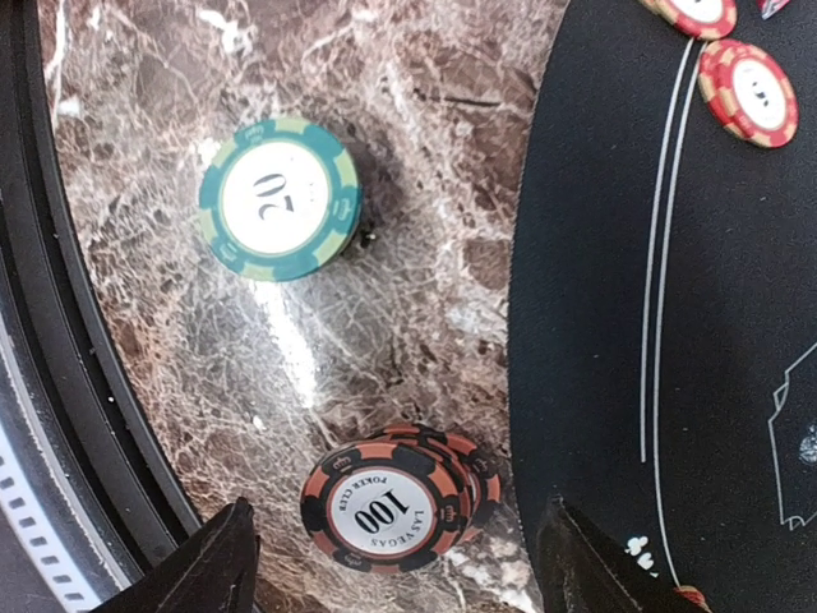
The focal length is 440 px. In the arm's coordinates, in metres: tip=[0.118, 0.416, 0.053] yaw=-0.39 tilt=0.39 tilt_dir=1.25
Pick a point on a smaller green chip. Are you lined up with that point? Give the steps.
Smaller green chip: pixel (278, 194)
Spot straight below the gripper: (399, 516)
Offset right in the image ≈ -0.027 m
Offset up in the image ≈ 0.077 m
Image right, in the arm's axes = (cos(yaw), sin(yaw)) = (cos(-0.39), sin(-0.39)) = (0.925, -0.380)
Image up, in the arm's axes = (-sin(yaw), cos(yaw)) = (0.380, 0.925)
Move = offset right × image right + offset up × image up = -0.027 × (0.925, -0.380) + 0.077 × (0.380, 0.925) = (0.004, 0.081) m
Goal = tip + move = (0.118, 0.416) + (0.004, 0.081) = (0.122, 0.497) m
Distance to move = √(0.004² + 0.081²) = 0.081 m
Lined up (within 0.02 m)? 0.081 ≥ 0.02, so no
